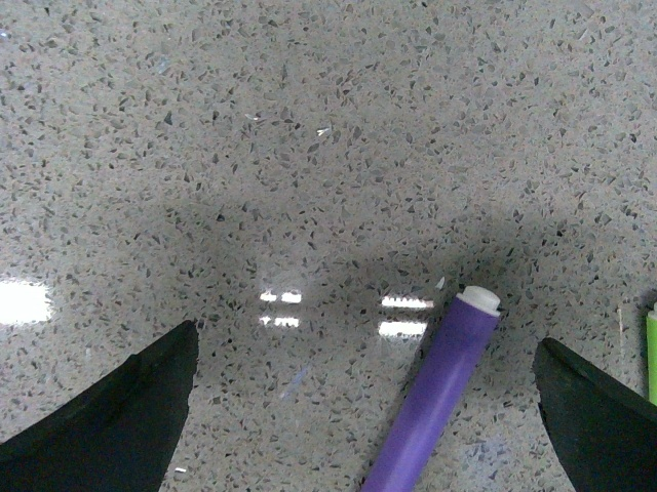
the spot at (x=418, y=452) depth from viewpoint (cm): 13.2
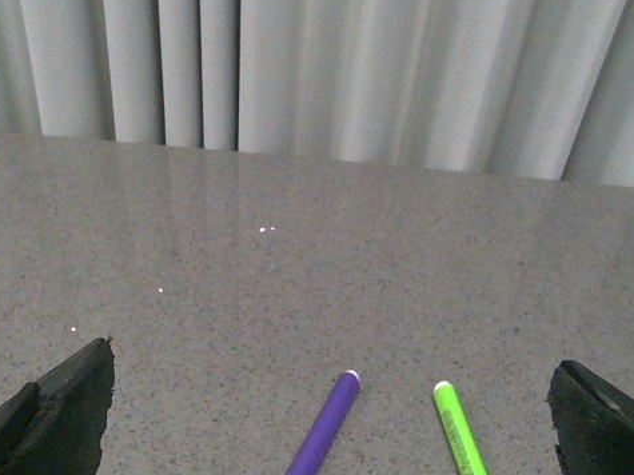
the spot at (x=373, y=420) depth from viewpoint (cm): 35.6
